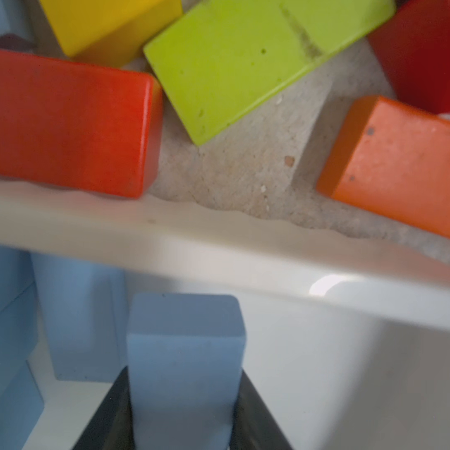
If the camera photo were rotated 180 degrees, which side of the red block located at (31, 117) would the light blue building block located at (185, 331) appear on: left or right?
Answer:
Left.
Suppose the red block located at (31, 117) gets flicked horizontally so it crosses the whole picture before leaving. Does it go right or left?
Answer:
Right.
